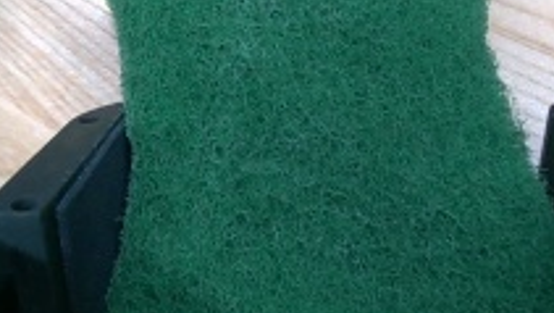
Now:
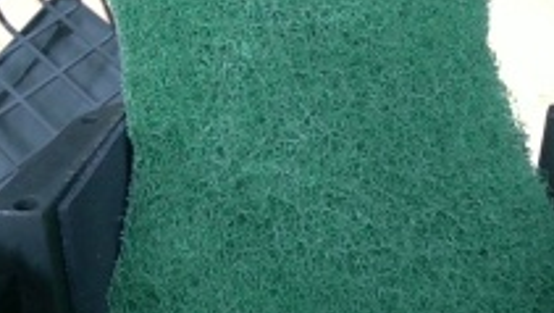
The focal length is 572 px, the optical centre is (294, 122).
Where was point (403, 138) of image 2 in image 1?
moved
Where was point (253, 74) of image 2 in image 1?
moved
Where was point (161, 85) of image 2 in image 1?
moved
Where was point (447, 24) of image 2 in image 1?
moved
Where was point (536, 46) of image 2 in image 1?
out of view
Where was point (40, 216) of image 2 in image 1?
on the gripper
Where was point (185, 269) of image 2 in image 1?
moved
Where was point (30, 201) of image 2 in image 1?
on the gripper
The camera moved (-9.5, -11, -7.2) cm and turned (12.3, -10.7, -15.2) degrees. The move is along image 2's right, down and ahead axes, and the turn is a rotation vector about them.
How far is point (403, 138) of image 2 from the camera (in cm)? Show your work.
Same point in image 1: it moved, so can't triangulate
Depth ≈ 8.5 cm
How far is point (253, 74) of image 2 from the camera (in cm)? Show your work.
Same point in image 1: it moved, so can't triangulate
Depth ≈ 8.6 cm
